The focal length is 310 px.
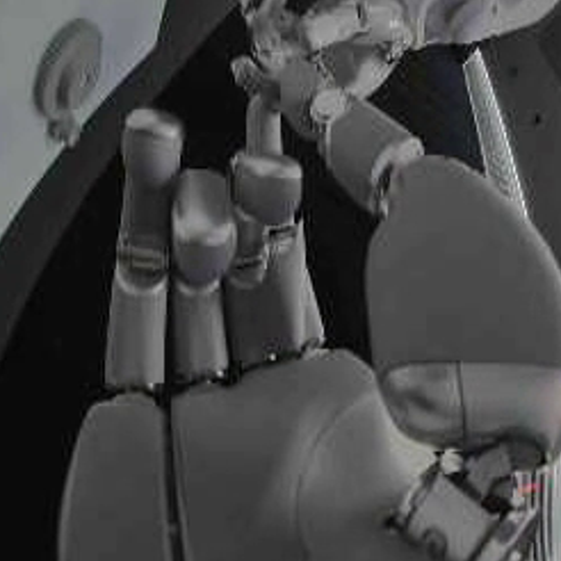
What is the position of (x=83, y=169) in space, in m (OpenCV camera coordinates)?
(-0.234, -0.087, 0.312)

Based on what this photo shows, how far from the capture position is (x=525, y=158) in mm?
1723

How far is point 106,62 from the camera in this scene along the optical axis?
0.22 meters

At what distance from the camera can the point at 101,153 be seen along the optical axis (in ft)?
1.12

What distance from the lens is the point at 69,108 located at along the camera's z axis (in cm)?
17.5

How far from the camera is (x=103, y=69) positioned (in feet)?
0.74

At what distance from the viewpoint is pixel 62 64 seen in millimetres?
151

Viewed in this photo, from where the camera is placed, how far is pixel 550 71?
4.830 feet

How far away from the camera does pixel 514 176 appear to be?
166.3cm

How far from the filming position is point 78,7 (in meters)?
0.14
